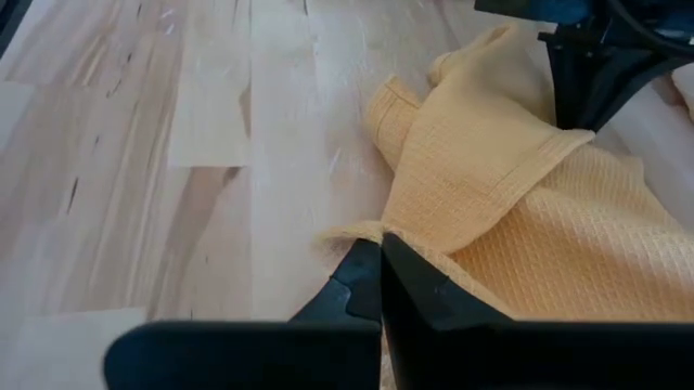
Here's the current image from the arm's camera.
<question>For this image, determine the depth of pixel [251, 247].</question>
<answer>0.169m.</answer>
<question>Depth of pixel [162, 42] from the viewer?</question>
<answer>0.233m.</answer>
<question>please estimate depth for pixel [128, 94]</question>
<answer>0.205m.</answer>
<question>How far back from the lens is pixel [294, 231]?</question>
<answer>0.178m.</answer>
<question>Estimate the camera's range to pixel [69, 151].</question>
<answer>0.179m.</answer>
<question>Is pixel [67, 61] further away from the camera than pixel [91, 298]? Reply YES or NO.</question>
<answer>YES.</answer>
